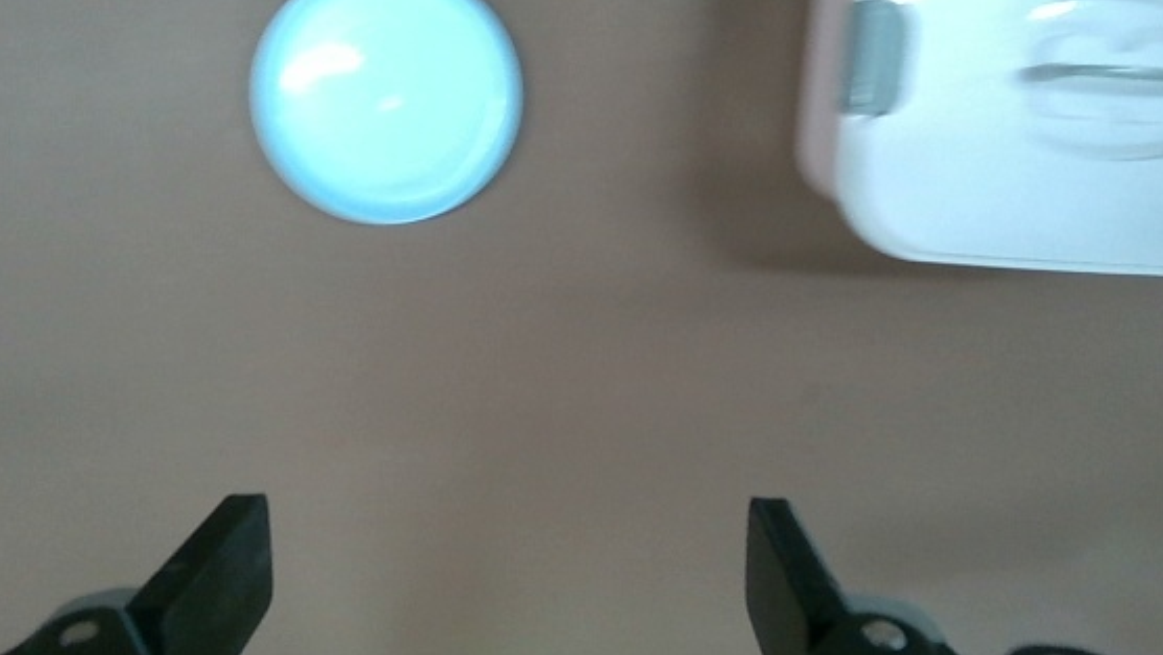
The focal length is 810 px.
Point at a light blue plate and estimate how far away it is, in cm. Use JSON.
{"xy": [388, 93], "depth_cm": 59.5}
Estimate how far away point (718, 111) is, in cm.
62.7
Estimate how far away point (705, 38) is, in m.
0.62
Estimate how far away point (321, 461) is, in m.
0.65
